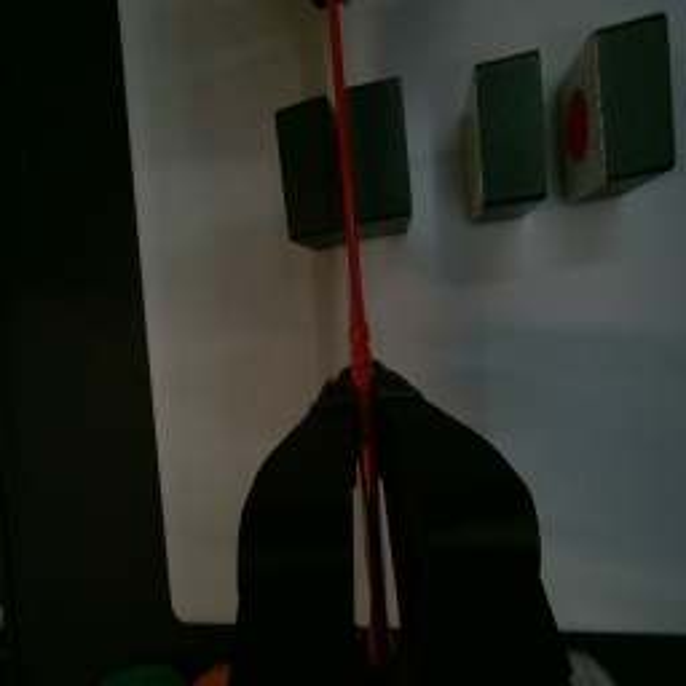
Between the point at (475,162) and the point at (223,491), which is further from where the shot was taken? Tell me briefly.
The point at (223,491), it's more distant.
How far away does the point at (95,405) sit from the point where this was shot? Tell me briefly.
About 0.224 metres.
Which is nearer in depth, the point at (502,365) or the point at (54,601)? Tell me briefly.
Should be the point at (502,365).
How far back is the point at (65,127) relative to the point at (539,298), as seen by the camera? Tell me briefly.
About 0.045 metres further away.
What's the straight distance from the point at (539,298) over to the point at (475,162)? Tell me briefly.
Just about 0.055 metres.
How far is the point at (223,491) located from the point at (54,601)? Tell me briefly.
Somewhere around 0.121 metres.
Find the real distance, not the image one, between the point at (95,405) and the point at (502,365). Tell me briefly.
About 0.208 metres, straight-line.
